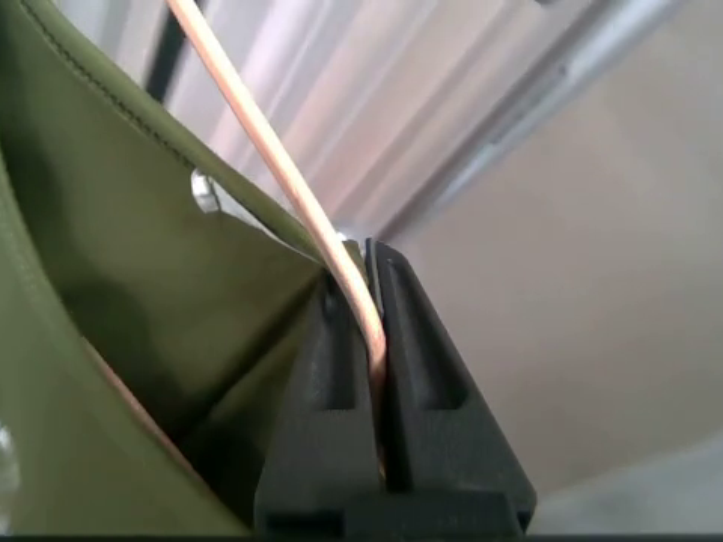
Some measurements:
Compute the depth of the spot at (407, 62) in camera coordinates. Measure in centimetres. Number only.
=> 128.9
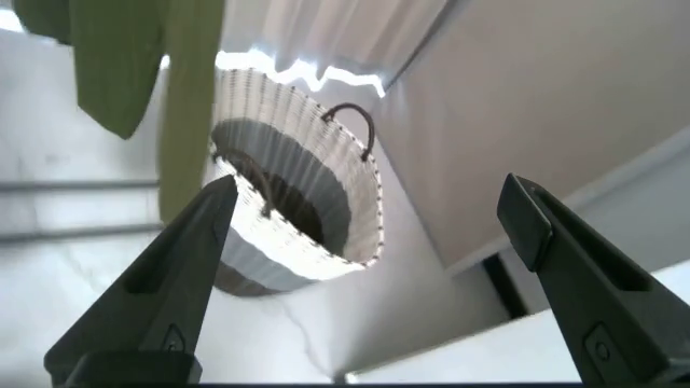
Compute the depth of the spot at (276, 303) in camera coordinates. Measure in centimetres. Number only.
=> 102.2
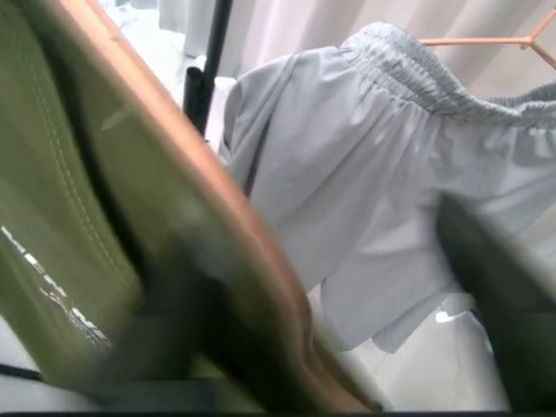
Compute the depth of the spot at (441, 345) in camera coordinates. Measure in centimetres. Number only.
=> 130.2
